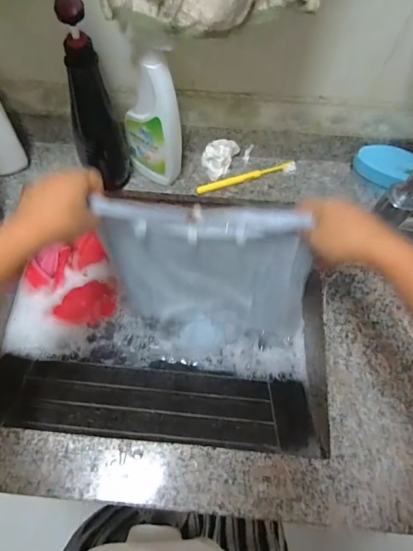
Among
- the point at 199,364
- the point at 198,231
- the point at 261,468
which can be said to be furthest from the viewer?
the point at 199,364

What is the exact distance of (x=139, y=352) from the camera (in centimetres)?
64.0

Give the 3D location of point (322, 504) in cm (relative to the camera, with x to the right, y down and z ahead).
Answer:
(14.0, 28.0, 47.7)

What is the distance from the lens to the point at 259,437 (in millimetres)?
553

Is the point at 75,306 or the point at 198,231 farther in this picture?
the point at 75,306

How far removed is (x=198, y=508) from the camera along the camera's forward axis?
1.524 ft

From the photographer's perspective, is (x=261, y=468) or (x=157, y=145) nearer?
(x=261, y=468)

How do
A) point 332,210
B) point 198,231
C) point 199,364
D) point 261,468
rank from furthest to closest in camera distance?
1. point 199,364
2. point 261,468
3. point 198,231
4. point 332,210

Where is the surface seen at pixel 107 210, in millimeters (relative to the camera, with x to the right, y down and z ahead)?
(-108, -69, 417)

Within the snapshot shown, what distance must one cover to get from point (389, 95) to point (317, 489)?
54.8cm

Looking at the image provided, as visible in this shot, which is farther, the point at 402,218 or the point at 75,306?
the point at 75,306

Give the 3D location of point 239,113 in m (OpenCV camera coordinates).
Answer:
(0.048, -0.248, 0.630)

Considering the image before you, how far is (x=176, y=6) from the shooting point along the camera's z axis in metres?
0.418

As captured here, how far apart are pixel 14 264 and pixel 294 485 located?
418 mm

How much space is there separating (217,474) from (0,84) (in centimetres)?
63.7

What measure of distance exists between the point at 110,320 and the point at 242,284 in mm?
238

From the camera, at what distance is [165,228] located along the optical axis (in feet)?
1.461

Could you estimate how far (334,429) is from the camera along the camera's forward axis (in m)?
0.520

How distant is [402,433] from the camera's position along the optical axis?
1.728 ft

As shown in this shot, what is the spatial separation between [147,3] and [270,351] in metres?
0.504

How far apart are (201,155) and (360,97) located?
0.835ft

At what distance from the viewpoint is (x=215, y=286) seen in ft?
1.953

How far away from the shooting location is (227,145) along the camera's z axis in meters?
0.664
